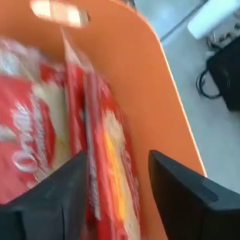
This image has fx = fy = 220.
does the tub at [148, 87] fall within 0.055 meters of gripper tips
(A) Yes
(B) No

B

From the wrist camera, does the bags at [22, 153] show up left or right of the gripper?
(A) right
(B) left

B

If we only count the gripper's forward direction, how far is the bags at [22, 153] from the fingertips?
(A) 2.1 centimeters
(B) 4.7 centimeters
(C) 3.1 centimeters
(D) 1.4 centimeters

B

